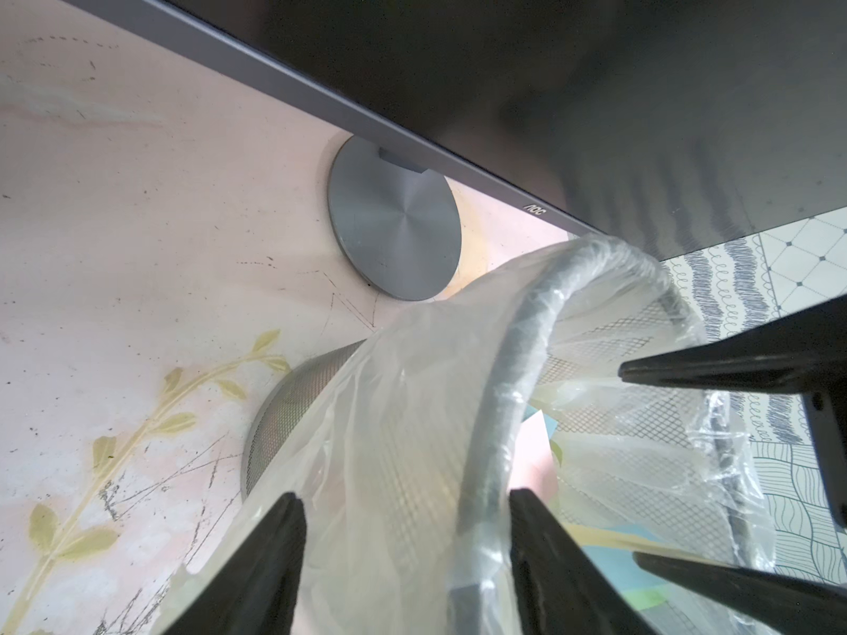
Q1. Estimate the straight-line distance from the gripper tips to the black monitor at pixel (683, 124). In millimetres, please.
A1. 247

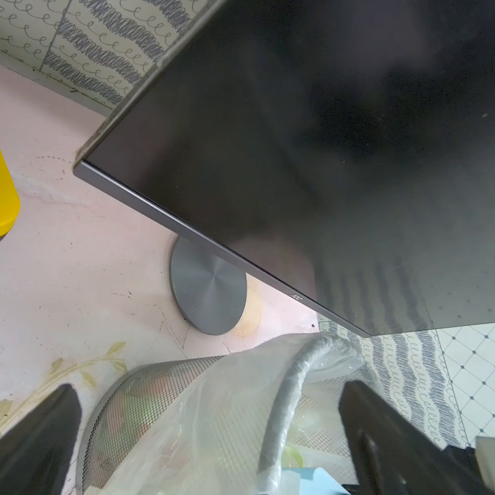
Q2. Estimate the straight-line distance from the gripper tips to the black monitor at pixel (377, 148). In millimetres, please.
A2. 157

